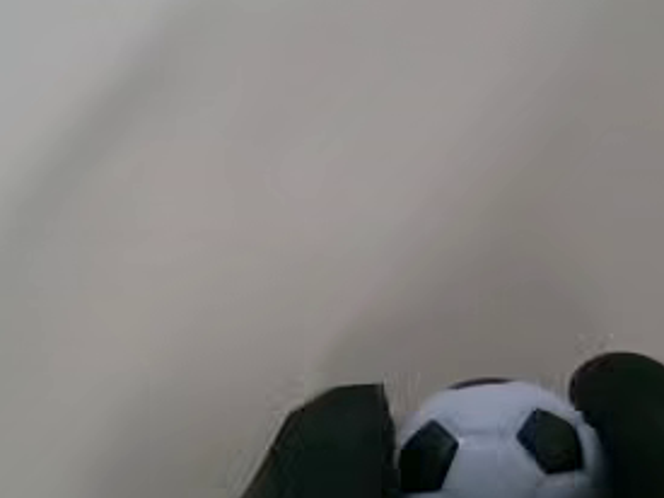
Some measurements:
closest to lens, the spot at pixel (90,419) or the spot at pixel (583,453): the spot at pixel (583,453)
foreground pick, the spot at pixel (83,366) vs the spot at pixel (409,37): the spot at pixel (83,366)
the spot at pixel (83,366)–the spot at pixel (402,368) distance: 1.4 inches
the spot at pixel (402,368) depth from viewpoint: 4.4 inches
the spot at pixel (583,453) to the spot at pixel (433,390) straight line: 1.2 inches
